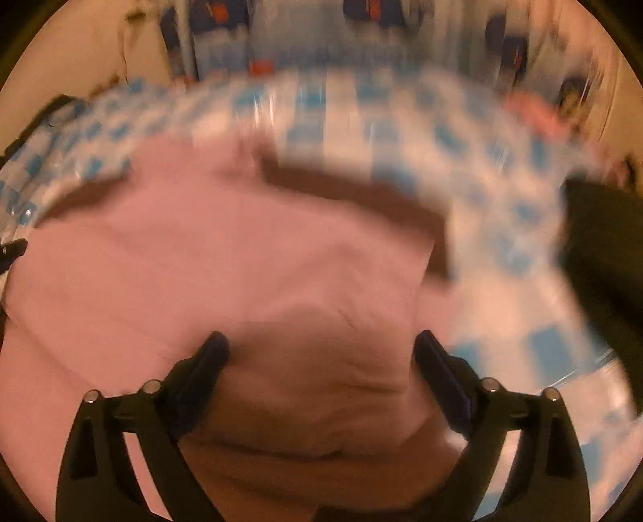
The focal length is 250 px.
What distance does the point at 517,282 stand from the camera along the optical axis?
18.0cm

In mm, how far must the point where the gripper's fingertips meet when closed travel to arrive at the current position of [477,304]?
128

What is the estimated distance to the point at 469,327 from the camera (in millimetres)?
157

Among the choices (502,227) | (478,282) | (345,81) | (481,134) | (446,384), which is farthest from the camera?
(345,81)

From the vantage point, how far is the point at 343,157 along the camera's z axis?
30.3cm

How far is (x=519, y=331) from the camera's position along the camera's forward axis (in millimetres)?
151

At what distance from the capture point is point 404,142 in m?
0.323

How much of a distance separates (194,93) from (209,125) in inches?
9.23

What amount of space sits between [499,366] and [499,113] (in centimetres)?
53.7

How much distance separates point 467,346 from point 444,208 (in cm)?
15.7

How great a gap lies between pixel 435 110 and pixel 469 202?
242mm

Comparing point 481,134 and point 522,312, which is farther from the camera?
point 481,134

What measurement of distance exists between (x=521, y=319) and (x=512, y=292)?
2.7 cm

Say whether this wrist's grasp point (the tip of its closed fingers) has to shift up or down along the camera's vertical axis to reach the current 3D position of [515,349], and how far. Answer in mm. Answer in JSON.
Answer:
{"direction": "down", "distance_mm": 25}

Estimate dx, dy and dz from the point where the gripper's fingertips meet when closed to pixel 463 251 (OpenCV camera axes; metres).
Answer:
(0.129, -0.053, 0.074)

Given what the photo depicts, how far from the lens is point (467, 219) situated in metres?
0.233

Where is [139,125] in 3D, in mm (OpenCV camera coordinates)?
(-433, -341, 393)

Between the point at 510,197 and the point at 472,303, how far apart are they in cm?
23.1

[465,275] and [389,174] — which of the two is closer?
[465,275]

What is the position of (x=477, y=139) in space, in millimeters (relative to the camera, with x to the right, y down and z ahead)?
(273, -227, 332)

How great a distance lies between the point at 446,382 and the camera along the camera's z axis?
0.082 meters

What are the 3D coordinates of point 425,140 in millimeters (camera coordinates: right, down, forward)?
(161, -201, 327)

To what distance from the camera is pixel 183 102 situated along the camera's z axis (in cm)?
43.1

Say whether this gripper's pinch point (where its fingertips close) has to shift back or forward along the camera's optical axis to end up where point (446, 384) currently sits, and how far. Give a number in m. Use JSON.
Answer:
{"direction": "back", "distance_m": 0.047}

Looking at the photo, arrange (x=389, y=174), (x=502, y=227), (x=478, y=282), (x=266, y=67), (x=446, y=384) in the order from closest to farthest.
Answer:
(x=446, y=384) < (x=478, y=282) < (x=502, y=227) < (x=389, y=174) < (x=266, y=67)

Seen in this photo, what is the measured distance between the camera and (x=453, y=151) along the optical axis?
12.52 inches

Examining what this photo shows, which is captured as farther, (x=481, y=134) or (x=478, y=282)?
(x=481, y=134)
